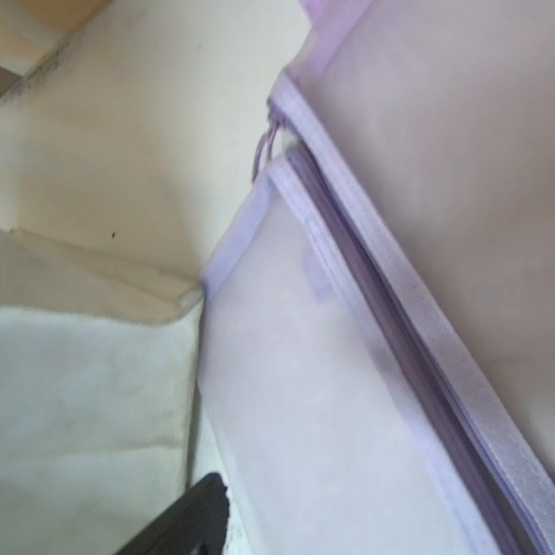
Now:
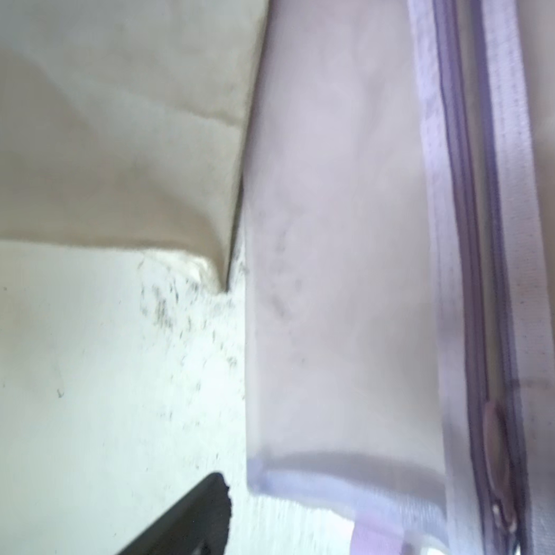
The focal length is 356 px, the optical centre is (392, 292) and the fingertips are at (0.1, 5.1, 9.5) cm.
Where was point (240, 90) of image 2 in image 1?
[178, 414]
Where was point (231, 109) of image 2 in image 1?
[171, 432]
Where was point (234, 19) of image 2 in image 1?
[168, 356]
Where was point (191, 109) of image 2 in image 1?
[132, 445]
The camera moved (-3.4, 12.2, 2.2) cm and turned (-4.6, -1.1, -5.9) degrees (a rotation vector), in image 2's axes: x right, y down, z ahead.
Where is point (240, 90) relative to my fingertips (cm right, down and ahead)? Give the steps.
Match in image 1: (178, 414)
Lens distortion: small
Corrected for the turn = (178, 414) rotated by (4.6, 1.1, 5.9) degrees = (182, 360)
Shift in y = 360 − 90 = 270 px
Pixels from centre = 360 − 292 = 68 px
Depth = (focal length × move down − pixels from centre × move ahead) ÷ shift = (356 × 12.2 − 68 × 2.2) ÷ 270 = (4343.2 − 149.6) ÷ 270 = 4193.6 ÷ 270 = 15.5 cm
Right of the camera ≈ -6.7 cm
Down from the camera ≈ -8.3 cm
From the fingertips = (right, down, depth) − fingertips = (-6.7, -8.3, 15.5) − (0.1, 5.1, 9.5) = (-6.8, -13.4, 6.0) cm
Would the fingertips close on that exact spot? no
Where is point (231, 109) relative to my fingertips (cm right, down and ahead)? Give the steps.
Match in image 1: (171, 432)
Lens distortion: small
Corrected for the turn = (171, 432) rotated by (4.6, 1.1, 5.9) degrees = (174, 377)
Shift in y = 377 − 109 = 268 px
Pixels from centre = 377 − 292 = 85 px
Depth = (focal length × move down − pixels from centre × move ahead) ÷ shift = (356 × 12.2 − 85 × 2.2) ÷ 268 = (4343.2 − 187) ÷ 268 = 4156.2 ÷ 268 = 15.5 cm
Right of the camera ≈ -7.1 cm
Down from the camera ≈ -7.5 cm
From the fingertips = (right, down, depth) − fingertips = (-7.1, -7.5, 15.5) − (0.1, 5.1, 9.5) = (-7.2, -12.6, 6.0) cm
Would the fingertips close on that exact spot? no
